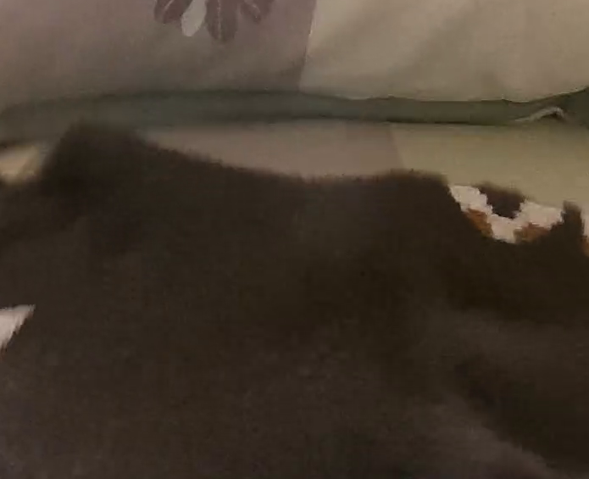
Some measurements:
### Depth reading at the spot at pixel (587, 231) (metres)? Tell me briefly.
0.247 m from the camera.

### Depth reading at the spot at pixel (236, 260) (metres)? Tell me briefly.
0.236 m from the camera.

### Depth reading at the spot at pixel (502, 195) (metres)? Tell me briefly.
0.264 m from the camera.

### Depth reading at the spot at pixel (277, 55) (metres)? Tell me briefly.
0.391 m from the camera.

